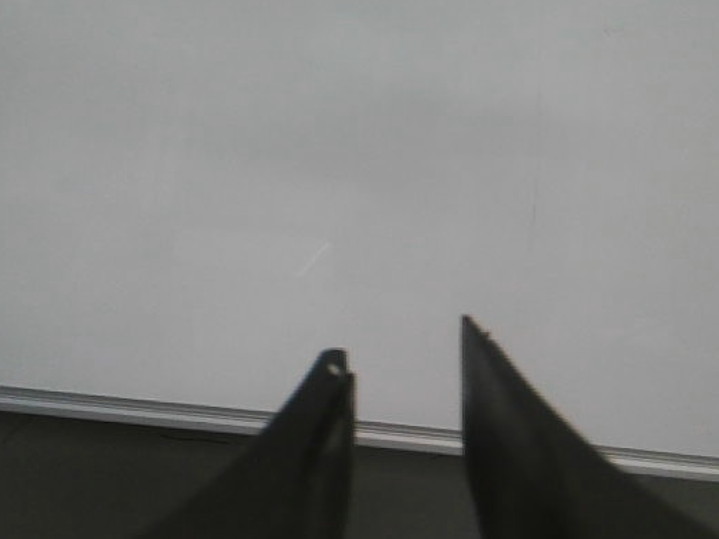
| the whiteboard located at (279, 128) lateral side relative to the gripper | Left |
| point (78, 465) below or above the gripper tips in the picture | Below |
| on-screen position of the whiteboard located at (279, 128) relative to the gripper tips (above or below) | Above |
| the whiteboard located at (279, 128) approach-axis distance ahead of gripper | 23.3 centimetres |
